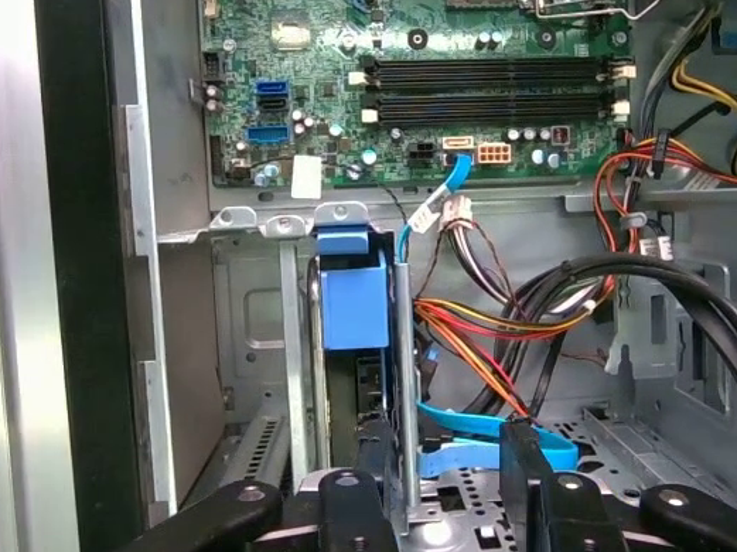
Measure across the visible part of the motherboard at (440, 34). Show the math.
Actual span ≈ 24.9 cm
Opposite edges: (203, 39), (630, 30)
Apparent span = √((630 − 203)² + (39 − 30)²) = 427 px
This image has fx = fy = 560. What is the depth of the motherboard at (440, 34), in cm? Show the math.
Distance from the camera = focal length × actual span / apparent span = 560 × 24.9 / 427 = 32.7 cm
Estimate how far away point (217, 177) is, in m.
0.317
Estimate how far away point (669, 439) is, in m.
0.310
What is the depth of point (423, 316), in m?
0.300
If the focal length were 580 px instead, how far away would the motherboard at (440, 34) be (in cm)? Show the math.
Distance from the camera = focal length × actual span / apparent span = 580 × 24.9 / 427 = 33.8 cm
